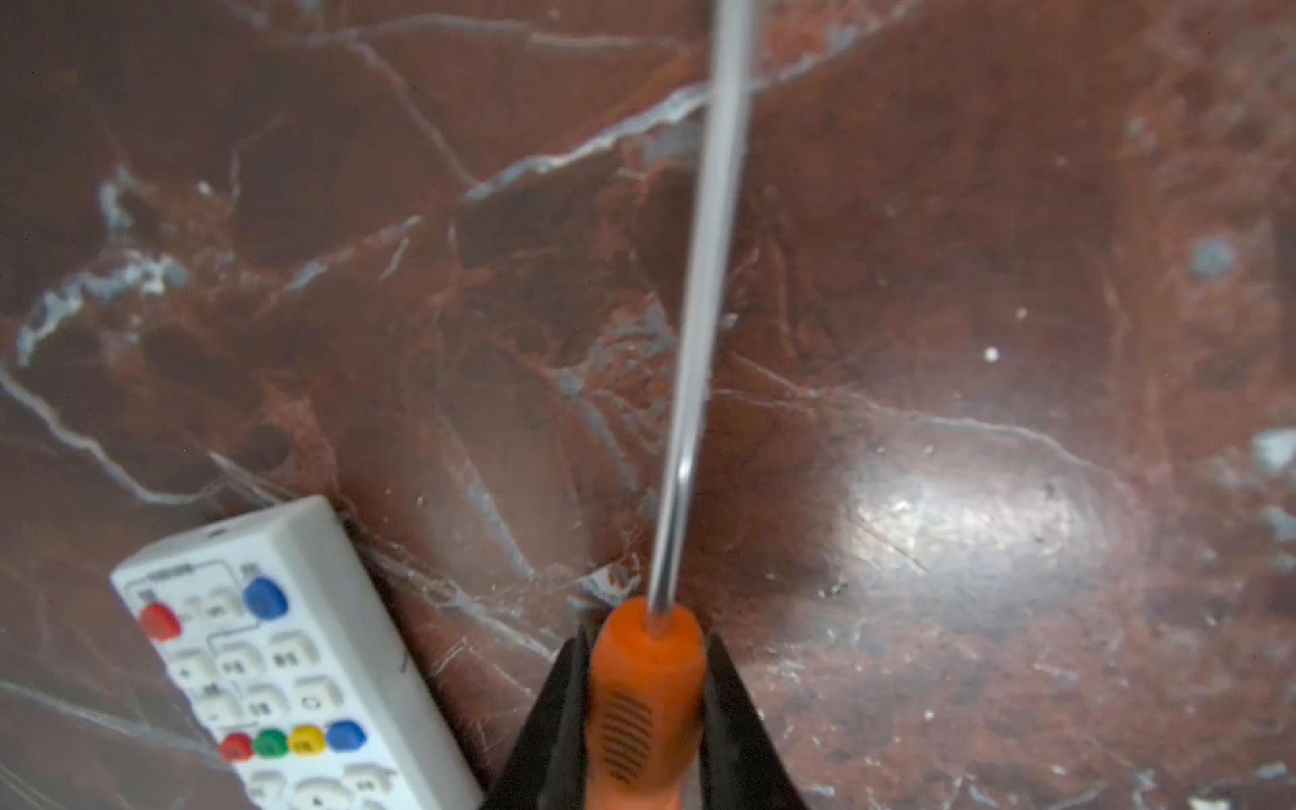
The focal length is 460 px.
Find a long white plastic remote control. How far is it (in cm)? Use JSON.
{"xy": [250, 597], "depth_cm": 8.8}
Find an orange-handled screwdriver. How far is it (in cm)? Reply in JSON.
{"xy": [650, 653], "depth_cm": 7.9}
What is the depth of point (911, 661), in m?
0.089
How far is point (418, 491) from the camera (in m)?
0.095
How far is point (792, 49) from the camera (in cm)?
6.1
